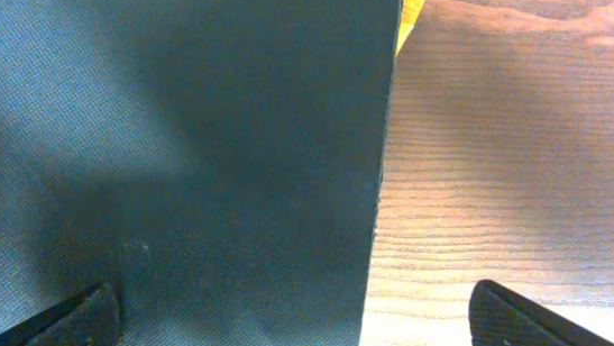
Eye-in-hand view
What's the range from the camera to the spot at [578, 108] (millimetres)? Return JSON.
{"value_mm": 233}
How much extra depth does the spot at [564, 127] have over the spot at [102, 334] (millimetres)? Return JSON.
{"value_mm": 143}
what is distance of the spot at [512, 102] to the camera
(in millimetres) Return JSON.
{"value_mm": 224}
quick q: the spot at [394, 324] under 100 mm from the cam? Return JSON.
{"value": false}
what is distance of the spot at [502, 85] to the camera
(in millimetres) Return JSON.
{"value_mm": 224}
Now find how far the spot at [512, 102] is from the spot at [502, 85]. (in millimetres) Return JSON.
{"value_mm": 12}
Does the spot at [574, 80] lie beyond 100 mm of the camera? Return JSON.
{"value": true}
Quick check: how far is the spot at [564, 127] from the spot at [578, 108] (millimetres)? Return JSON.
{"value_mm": 16}
